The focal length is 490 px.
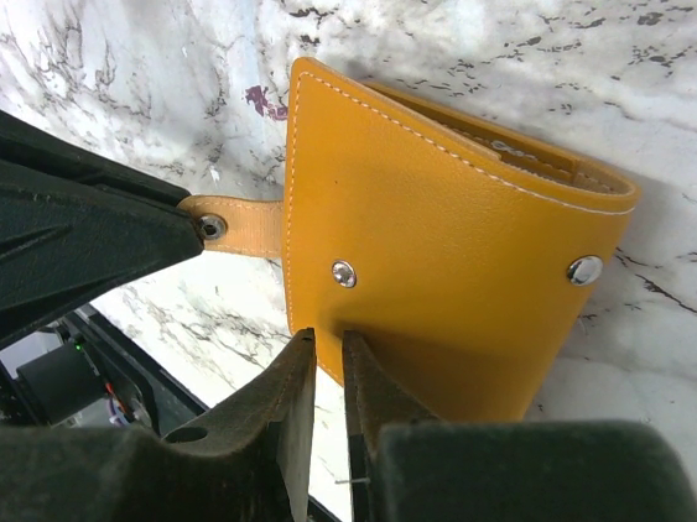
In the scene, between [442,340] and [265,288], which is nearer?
[442,340]

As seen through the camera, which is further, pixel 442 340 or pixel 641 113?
pixel 442 340

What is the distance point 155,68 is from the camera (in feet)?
0.62

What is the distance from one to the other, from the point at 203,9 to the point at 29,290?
10.1cm

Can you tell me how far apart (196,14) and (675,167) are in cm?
14.5

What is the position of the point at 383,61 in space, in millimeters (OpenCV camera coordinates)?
(8, -48, 119)

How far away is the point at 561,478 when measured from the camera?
0.101ft

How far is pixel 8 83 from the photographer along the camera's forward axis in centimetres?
31.9

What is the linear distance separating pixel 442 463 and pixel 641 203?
82mm

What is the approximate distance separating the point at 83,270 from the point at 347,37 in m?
0.10

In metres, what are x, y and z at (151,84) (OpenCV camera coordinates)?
(-0.079, -0.071, 0.196)

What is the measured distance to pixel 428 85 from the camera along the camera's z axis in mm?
113

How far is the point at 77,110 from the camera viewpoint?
0.26m

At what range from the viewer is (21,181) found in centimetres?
11.9

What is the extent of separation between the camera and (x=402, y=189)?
0.353 feet

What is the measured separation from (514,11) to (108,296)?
14.03 inches

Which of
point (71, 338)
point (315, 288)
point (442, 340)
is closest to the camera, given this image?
point (442, 340)

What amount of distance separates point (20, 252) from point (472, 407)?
126mm

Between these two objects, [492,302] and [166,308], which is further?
[166,308]

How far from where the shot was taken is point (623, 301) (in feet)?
0.34

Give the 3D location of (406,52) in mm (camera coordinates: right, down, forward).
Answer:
(13, -48, 114)

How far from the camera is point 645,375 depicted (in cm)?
10.6

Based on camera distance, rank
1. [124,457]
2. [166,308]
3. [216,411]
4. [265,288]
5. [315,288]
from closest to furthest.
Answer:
1. [124,457]
2. [216,411]
3. [315,288]
4. [265,288]
5. [166,308]
